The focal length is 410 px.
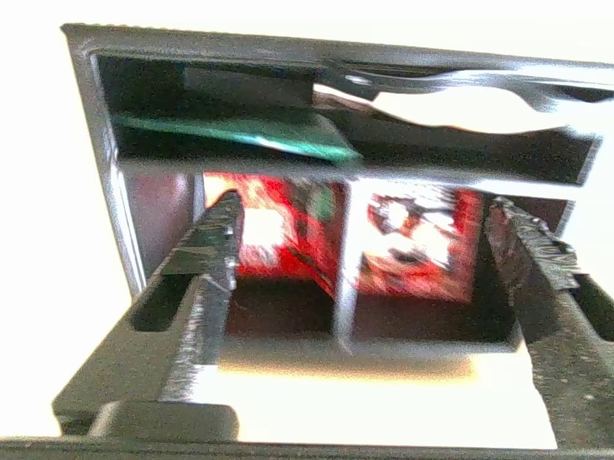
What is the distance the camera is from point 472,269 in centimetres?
21.7

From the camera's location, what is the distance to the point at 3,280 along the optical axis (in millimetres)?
235

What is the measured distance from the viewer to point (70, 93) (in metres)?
0.20

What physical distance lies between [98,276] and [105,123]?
4.98 inches

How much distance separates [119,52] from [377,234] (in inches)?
5.46

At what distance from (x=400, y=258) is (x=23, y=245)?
0.654 feet

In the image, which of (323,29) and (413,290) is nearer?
(323,29)

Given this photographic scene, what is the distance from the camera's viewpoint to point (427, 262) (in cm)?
21.7

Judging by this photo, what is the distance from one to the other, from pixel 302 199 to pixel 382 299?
6.9cm

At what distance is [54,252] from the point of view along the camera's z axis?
226 millimetres

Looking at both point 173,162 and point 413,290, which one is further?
point 413,290

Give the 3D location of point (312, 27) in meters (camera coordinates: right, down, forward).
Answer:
(0.003, -0.089, 0.181)

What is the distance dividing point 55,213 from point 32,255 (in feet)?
0.10

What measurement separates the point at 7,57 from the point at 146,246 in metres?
0.11

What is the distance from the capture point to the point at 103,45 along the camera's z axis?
119 millimetres

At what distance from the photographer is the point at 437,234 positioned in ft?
0.69

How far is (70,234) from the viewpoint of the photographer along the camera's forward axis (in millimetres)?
222

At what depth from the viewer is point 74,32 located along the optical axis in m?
0.12

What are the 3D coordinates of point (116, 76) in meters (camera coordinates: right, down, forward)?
(-0.061, -0.049, 0.135)

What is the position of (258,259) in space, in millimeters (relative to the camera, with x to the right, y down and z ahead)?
(-26, 16, 223)
